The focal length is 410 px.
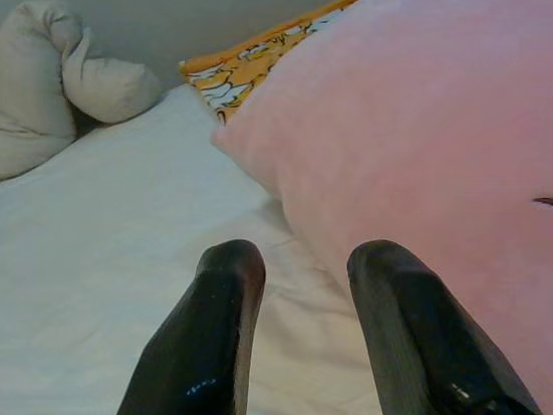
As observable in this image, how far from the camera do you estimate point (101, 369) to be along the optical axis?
312mm

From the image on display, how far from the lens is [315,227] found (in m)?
0.225

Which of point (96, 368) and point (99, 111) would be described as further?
point (99, 111)

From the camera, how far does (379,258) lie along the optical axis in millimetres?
91

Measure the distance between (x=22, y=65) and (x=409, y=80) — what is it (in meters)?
0.981

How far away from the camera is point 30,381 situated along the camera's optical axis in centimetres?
33.2

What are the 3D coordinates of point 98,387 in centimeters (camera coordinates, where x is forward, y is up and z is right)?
(29.6, -13.3, -13.1)

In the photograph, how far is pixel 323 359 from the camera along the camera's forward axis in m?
0.248

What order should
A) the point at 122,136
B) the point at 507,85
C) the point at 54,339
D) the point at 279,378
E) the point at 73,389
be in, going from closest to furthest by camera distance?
the point at 507,85
the point at 279,378
the point at 73,389
the point at 54,339
the point at 122,136

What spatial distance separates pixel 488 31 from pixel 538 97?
5.6cm

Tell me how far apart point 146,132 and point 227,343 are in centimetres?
82.5

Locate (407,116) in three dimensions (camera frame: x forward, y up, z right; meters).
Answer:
(0.184, 0.041, 0.059)

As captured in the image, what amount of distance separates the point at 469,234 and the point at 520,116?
0.048 metres

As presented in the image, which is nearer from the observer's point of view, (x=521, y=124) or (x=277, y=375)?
(x=521, y=124)

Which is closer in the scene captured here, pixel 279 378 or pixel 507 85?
pixel 507 85

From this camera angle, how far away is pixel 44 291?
45.5cm

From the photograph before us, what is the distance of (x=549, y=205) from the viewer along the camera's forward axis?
12.7 centimetres

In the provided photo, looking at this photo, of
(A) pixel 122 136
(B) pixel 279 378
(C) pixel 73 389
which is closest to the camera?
(B) pixel 279 378

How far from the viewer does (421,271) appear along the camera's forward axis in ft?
0.259

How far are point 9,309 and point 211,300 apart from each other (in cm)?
48.6

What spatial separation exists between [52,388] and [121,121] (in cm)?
77.6

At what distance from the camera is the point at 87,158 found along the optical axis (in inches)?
32.78

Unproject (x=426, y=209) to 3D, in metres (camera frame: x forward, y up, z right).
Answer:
(0.158, -0.001, 0.058)
